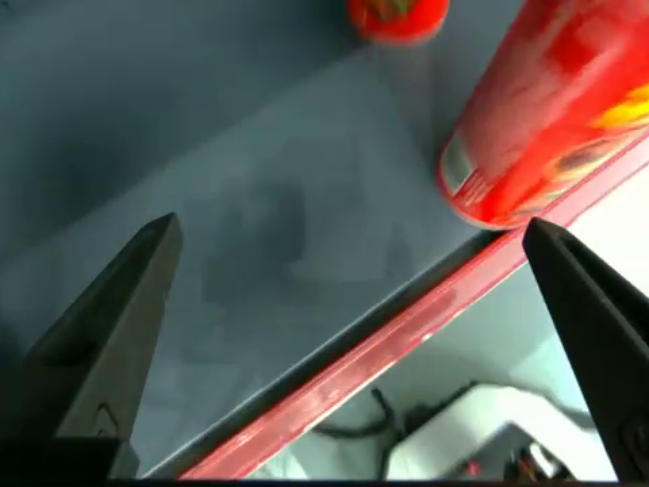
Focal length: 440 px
For this image, determine the depth of the spot at pixel (494,22).
About 29.1cm from the camera.

How far does the spot at pixel (172,333) lie from the point of view of this shot?
Depth: 24.7cm.

How far would I have to move to get from the spot at pixel (261,333) to the spot at pixel (111,114) in a straight line?
Best guess: 17.1cm.

Is the gap between the camera and the spot at pixel (261,333) smaller than 60cm?
Yes

Camera-to-spot at pixel (111,114) range?
Close to 28.7cm.

